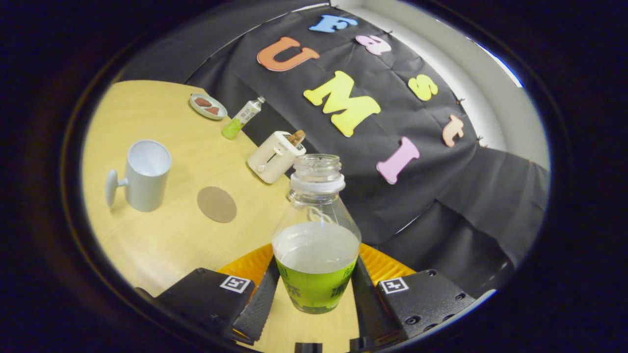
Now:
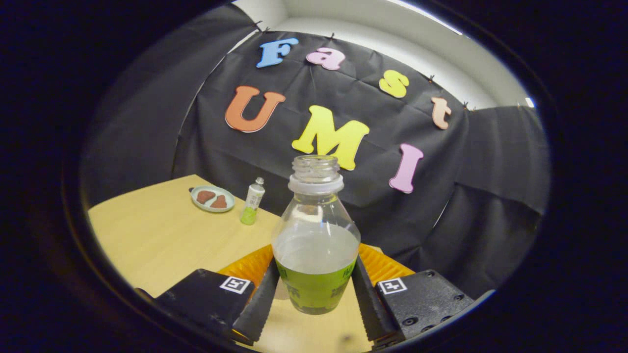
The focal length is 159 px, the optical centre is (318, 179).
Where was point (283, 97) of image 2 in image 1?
[318, 55]
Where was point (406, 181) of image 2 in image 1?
[394, 171]
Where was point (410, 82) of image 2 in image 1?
[439, 93]
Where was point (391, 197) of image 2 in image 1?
[373, 179]
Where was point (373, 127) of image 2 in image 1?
[385, 111]
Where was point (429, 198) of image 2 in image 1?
[407, 201]
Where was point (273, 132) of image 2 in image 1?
[293, 77]
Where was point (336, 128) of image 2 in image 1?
[351, 96]
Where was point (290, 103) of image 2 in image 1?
[321, 62]
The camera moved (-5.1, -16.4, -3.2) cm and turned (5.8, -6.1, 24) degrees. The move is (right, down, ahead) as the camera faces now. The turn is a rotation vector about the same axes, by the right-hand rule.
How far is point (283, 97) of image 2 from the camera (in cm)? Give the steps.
Same point in image 1: (318, 55)
Lens distortion: too large to triangulate
Depth by eye ~ 71.7 cm
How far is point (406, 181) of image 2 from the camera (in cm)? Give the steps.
Same point in image 1: (394, 171)
Lens distortion: too large to triangulate
Depth by eye ~ 80.4 cm
